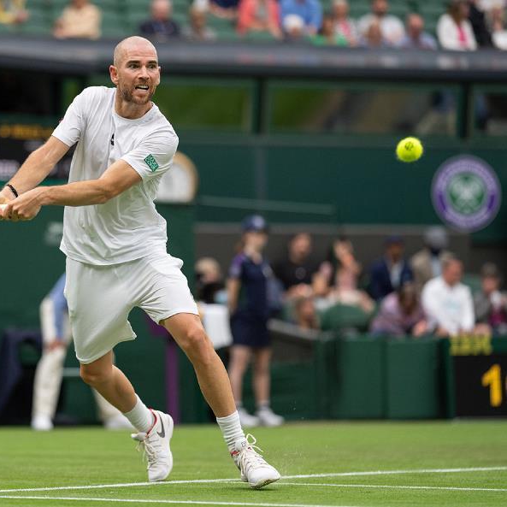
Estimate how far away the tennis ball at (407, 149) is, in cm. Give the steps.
Edges: (395, 149), (423, 149)
Actual size ~ 17.0 cm
Size in the image = 423 - 395 = 28 px
Focal length ~ 1380 px
Depth = focal length * actual size / size in the image = 1380 * 17.0 / 28 = 837.9 cm
